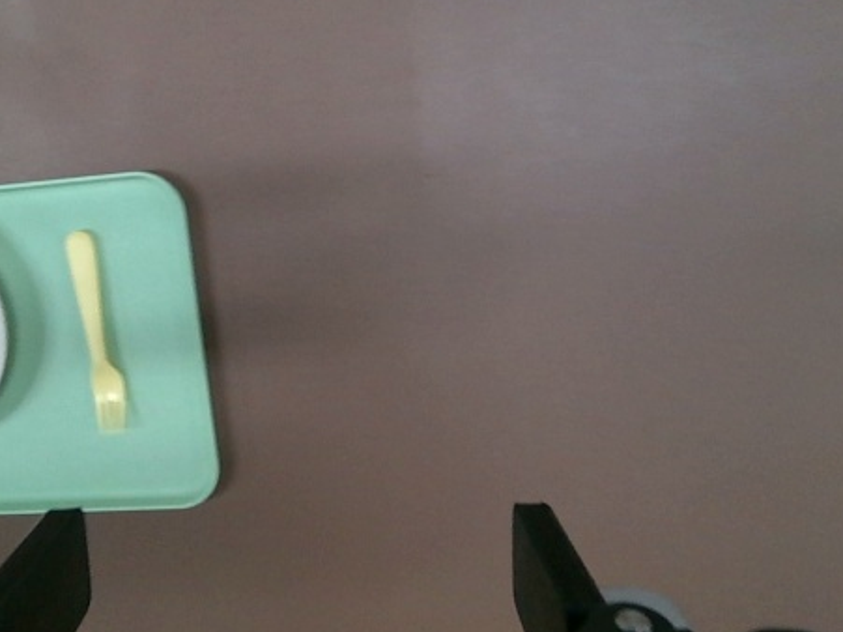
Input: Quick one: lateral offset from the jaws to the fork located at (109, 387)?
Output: 17.2 cm to the left
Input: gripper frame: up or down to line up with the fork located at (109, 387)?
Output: down
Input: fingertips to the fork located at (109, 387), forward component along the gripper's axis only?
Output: 39.2 cm
